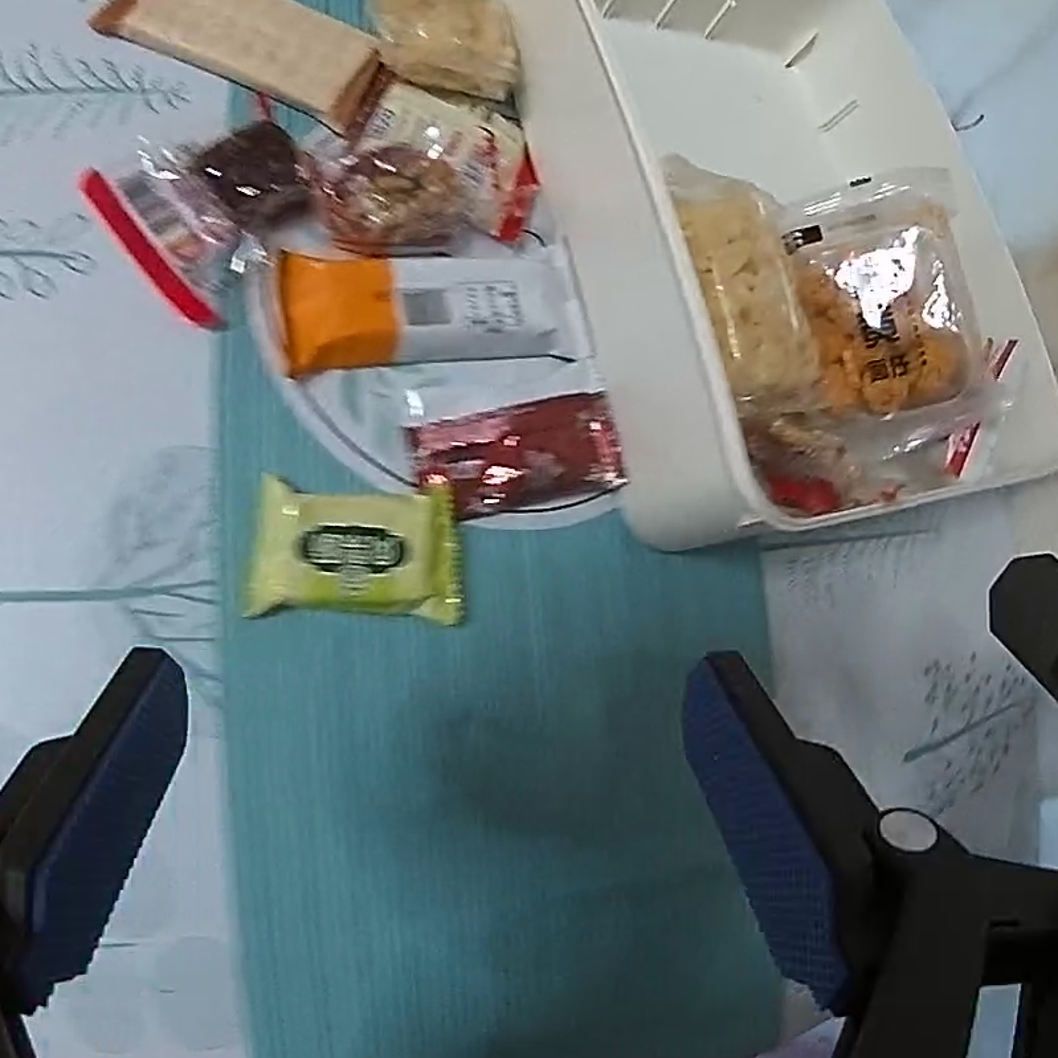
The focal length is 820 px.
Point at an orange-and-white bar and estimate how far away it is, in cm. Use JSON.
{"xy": [416, 310], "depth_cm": 29.8}
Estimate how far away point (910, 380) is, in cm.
29.9
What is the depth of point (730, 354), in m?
0.286
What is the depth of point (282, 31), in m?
0.325
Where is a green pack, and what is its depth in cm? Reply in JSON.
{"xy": [351, 550], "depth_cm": 26.9}
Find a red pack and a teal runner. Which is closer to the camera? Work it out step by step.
Red pack: at (519, 453), depth ≈ 29.9 cm
Teal runner: at (483, 826), depth ≈ 26.8 cm
Comparison: 26.8 < 29.9
Closer: teal runner
